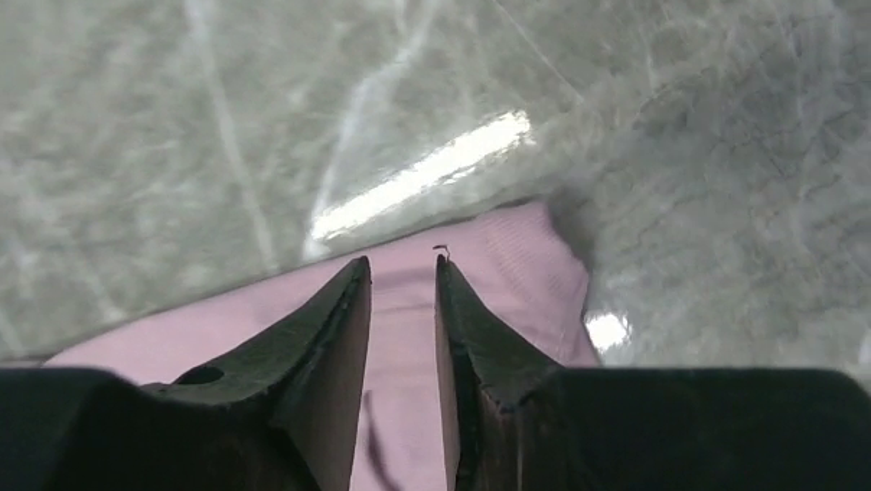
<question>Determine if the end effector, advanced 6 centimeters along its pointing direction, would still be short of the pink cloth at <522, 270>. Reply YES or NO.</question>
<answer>NO.</answer>
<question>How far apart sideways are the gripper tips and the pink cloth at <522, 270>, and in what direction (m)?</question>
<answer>Should be 0.04 meters to the right.</answer>
